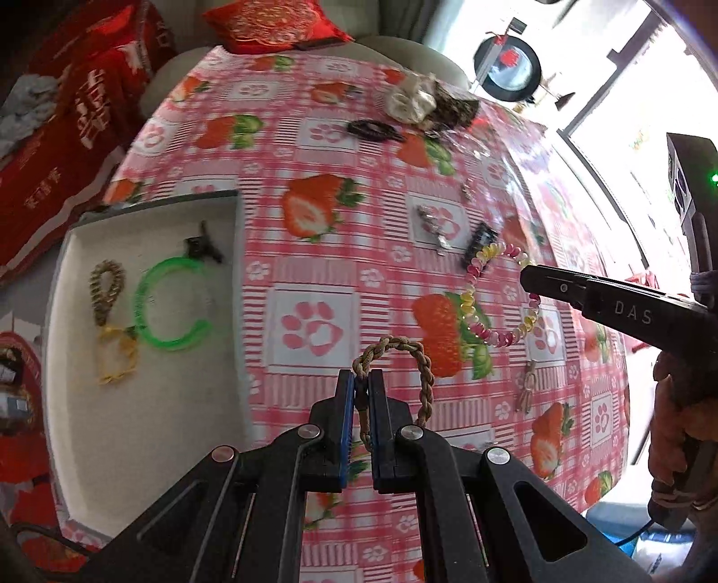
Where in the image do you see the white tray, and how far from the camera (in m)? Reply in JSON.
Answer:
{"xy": [148, 404], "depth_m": 0.160}

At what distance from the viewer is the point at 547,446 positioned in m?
0.224

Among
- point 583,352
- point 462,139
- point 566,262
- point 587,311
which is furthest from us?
point 462,139

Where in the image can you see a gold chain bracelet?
[107,287]

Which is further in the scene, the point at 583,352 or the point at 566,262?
the point at 566,262

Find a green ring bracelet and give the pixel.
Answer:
(173, 305)

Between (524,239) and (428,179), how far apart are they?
0.481 feet

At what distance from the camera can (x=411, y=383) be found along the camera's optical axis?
219mm

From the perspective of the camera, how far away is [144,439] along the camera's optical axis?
15.0 centimetres

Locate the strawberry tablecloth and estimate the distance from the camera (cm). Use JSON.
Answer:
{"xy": [314, 278], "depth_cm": 23.0}

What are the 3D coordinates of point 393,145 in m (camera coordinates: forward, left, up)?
(0.311, -0.041, 0.206)

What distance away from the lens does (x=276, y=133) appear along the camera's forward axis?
279mm

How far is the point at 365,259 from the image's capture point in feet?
0.807

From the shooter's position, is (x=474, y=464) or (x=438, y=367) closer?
(x=474, y=464)

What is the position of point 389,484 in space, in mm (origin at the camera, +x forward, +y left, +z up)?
(66, -8, -50)

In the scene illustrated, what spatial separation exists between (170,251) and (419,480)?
0.253m

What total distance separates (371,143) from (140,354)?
0.338 m

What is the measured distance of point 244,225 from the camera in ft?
0.764

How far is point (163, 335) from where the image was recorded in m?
0.180

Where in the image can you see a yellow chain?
(119, 354)

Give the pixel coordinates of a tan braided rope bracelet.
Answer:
(420, 359)

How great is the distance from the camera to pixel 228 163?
0.827 feet

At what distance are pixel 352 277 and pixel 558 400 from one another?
0.873ft
